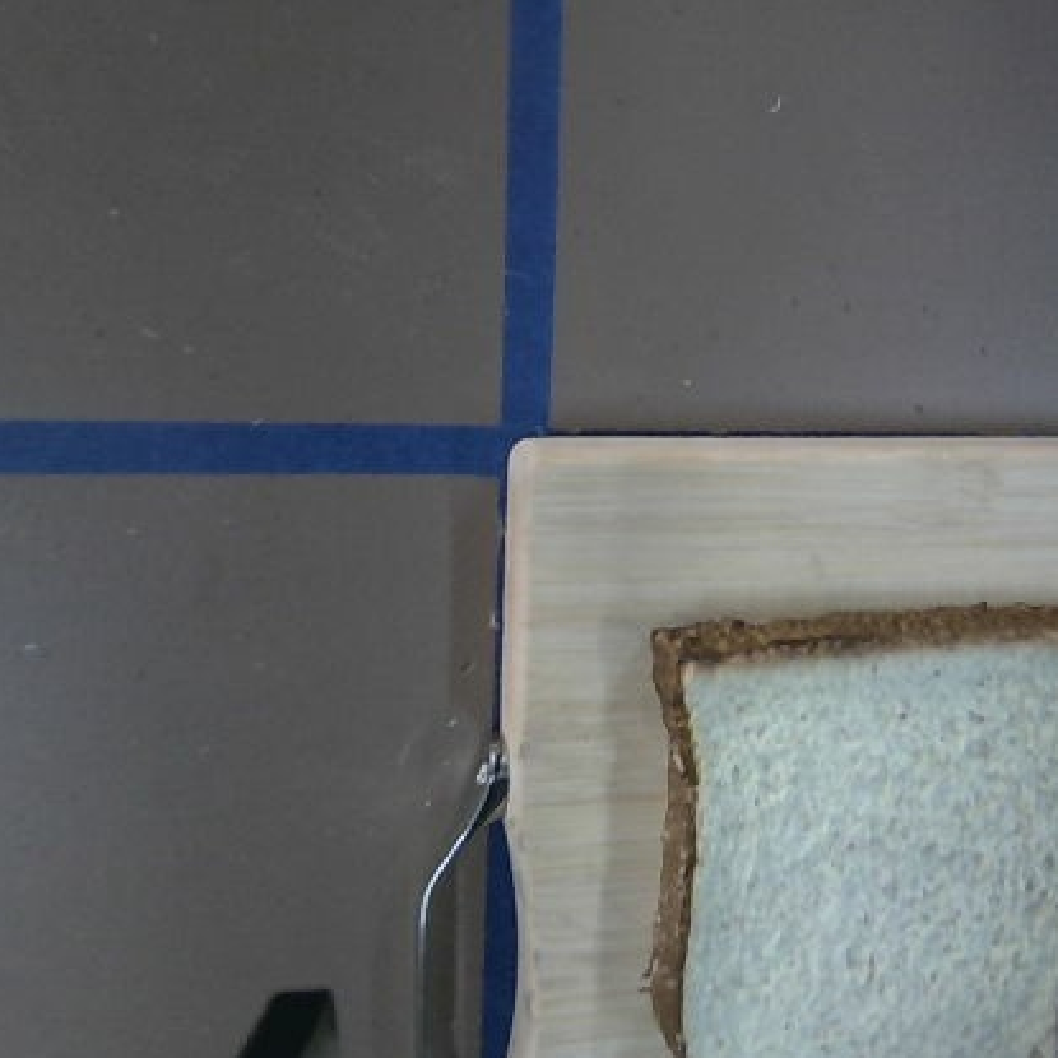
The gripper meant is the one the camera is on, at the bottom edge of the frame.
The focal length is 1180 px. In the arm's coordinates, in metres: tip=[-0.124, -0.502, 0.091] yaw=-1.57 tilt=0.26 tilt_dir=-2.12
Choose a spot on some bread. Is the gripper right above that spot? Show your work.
Bread: at (898, 778)
Spot straight below the gripper: (564, 770)
Gap right in the picture ≈ 0.070 m
Gap up in the picture ≈ -0.005 m
Picture right, in the arm's axes = (cos(yaw), sin(yaw)) = (cos(-1.57), sin(-1.57)) = (0.001, -1.000)
Picture up, in the arm's axes = (-sin(yaw), cos(yaw)) = (1.000, 0.001)
Move = gap right · picture right + gap up · picture up = 0.070 · (0.001, -1.000) + (-0.005) · (1.000, 0.001) = (-0.005, -0.070) m
Goal = tip + move = (-0.124, -0.502) + (-0.005, -0.070) = (-0.129, -0.572) m
Distance to move = √((-0.005)² + (-0.070)²) = 0.070 m
Lined up (within 0.02 m)? 0.070 ≥ 0.02, so no
